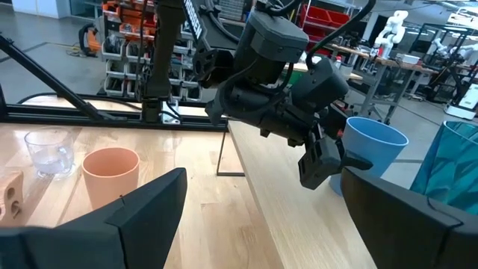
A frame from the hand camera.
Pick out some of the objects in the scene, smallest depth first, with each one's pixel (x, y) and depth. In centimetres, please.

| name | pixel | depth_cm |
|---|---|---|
| wooden board | [308, 229] | 29.0 |
| wooden block with holes | [11, 198] | 36.7 |
| orange plastic cup | [109, 174] | 38.6 |
| clear glass cup | [50, 149] | 43.5 |
| wooden board | [222, 226] | 45.1 |
| red storage bin | [310, 30] | 469.8 |
| red storage bin | [337, 19] | 470.9 |
| red storage bin | [314, 15] | 471.1 |

